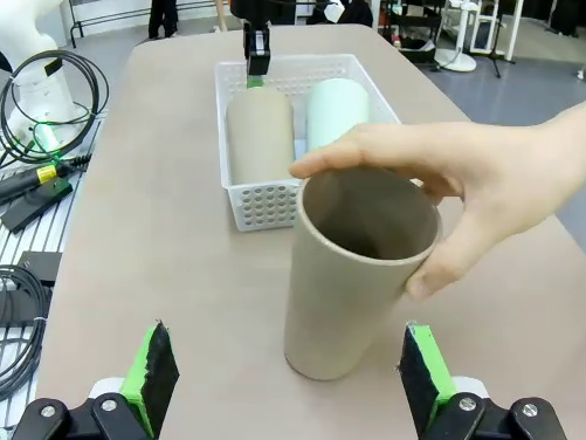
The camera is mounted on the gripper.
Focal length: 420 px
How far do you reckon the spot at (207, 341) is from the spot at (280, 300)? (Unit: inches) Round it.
The straight-line distance between the spot at (207, 341) and the spot at (280, 300) is 3 inches.

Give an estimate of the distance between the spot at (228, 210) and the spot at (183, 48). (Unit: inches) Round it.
The straight-line distance between the spot at (228, 210) and the spot at (183, 48) is 23 inches.

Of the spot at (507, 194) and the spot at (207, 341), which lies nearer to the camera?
Looking at the spot at (507, 194) and the spot at (207, 341), what sits nearer the lens is the spot at (507, 194).

